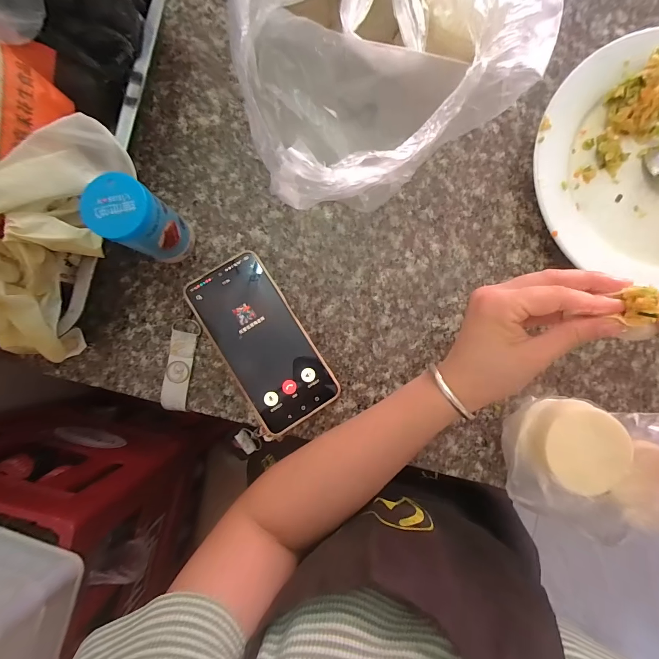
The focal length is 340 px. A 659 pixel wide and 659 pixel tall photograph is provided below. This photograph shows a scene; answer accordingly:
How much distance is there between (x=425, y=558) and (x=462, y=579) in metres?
0.028

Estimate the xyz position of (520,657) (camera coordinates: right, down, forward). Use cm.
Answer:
(11.2, 19.3, 19.9)

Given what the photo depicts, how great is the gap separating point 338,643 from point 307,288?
0.262 m

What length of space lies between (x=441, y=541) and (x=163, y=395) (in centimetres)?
28.6

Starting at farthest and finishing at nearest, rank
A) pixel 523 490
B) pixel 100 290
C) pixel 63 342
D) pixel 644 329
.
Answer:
pixel 100 290
pixel 63 342
pixel 523 490
pixel 644 329

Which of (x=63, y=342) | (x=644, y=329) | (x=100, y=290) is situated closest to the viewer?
(x=644, y=329)

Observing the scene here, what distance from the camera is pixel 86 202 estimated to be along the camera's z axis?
24.5 centimetres

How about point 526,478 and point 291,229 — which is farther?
point 291,229

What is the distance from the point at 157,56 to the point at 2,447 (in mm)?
554

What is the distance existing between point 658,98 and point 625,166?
0.169 feet

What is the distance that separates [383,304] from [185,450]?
0.419 m

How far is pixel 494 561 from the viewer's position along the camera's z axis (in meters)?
0.294

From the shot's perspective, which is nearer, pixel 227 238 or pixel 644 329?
pixel 644 329

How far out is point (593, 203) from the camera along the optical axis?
315mm

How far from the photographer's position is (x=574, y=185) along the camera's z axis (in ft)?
1.026

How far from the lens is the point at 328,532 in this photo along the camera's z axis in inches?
11.09

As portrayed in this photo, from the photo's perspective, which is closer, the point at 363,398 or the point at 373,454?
the point at 373,454

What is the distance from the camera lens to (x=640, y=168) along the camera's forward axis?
1.025ft

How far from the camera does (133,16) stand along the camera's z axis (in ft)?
0.913

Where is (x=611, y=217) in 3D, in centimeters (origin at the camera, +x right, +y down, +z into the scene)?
(26.2, -10.5, 31.6)

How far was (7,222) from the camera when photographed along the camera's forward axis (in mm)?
245

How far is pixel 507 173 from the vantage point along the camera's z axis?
0.331m

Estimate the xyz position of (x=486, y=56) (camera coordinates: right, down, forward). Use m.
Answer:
(0.087, -0.151, 0.188)
